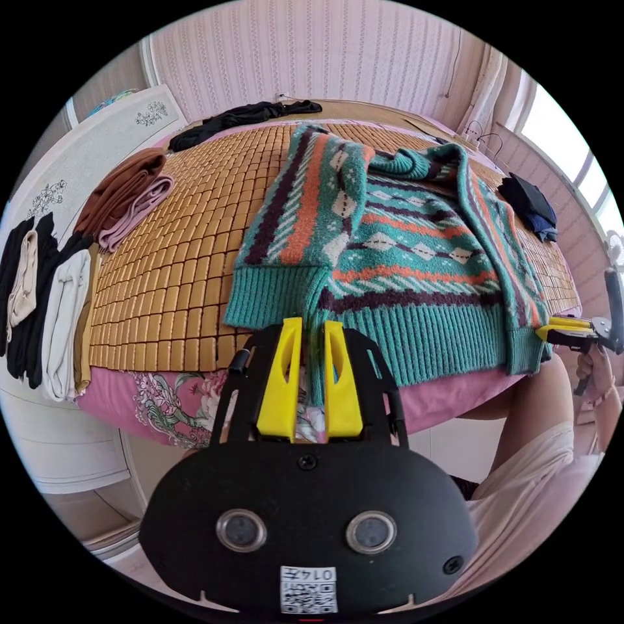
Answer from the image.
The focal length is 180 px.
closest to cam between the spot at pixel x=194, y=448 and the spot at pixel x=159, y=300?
The spot at pixel x=194, y=448 is the nearer one.
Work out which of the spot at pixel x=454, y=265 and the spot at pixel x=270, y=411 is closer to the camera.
The spot at pixel x=270, y=411, by the look of it.
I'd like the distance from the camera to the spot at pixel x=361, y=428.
Approximately 6.1 centimetres.
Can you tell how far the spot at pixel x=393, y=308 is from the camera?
The spot at pixel x=393, y=308 sits about 16.9 centimetres away.
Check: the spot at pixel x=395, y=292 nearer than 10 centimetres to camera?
no
